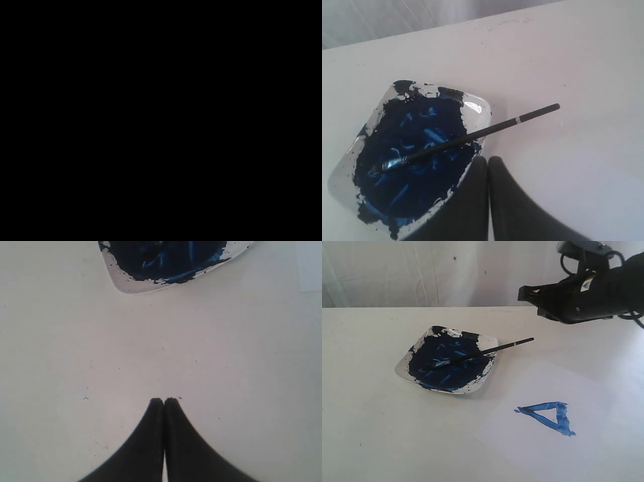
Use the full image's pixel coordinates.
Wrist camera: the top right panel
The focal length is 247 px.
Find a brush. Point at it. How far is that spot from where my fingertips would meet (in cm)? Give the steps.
Where the fingertips would meet: pixel (485, 179), depth ≈ 12.0 cm
Brush: pixel (473, 136), depth ≈ 36.1 cm
Ahead = object depth − fingertip depth = 36.1 − 12.0 = 24.1 cm
Right of the fingertips ≈ -1.4 cm
Down from the fingertips ≈ 0.6 cm
Total distance = √(ahead² + right² + down²) = √(24.1² + (-1.4)² + 0.6²) = 24.1 cm
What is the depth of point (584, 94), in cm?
36.6
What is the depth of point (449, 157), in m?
0.38
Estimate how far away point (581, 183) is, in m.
0.31
